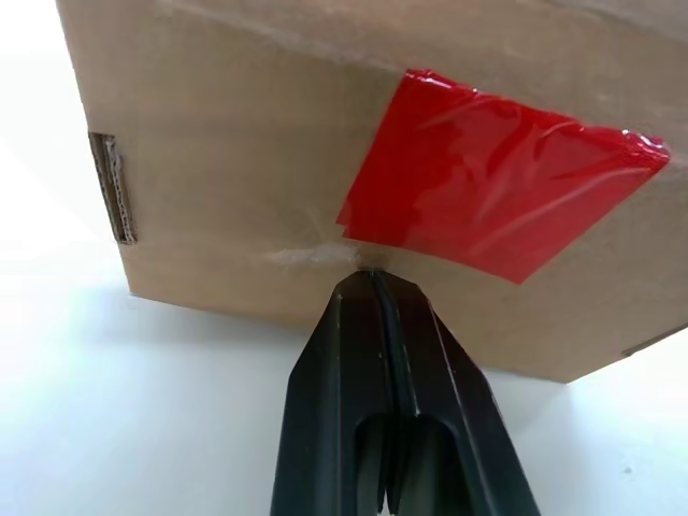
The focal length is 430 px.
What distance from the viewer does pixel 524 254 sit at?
0.267 feet

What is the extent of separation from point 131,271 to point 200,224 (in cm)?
2.9

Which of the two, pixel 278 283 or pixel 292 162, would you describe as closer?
pixel 292 162

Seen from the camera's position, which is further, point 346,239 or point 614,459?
point 614,459

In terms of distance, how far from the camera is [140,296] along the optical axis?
10.8 centimetres

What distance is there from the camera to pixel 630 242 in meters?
0.077

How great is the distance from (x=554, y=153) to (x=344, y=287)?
0.040 metres

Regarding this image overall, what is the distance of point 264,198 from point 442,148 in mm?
31

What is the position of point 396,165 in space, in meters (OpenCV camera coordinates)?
(0.008, -0.015, 0.068)

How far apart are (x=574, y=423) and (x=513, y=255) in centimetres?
7.2

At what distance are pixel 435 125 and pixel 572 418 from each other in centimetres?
10.5

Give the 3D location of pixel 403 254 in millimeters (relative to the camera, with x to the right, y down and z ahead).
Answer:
(12, -1, 86)

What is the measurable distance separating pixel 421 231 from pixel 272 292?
0.039 metres

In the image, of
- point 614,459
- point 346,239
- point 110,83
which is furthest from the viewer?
point 614,459

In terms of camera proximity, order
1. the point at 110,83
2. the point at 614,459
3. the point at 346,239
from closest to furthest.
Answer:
the point at 110,83
the point at 346,239
the point at 614,459

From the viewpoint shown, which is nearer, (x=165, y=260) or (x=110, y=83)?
(x=110, y=83)

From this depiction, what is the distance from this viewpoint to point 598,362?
120 millimetres

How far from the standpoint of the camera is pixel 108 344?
0.108 metres

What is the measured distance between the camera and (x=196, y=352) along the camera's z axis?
108 millimetres

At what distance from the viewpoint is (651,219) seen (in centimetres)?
7.2

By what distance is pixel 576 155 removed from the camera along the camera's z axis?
6.3 cm

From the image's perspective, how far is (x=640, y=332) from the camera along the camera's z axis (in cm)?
10.4

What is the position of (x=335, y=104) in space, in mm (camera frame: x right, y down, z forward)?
(-1, -22, 61)
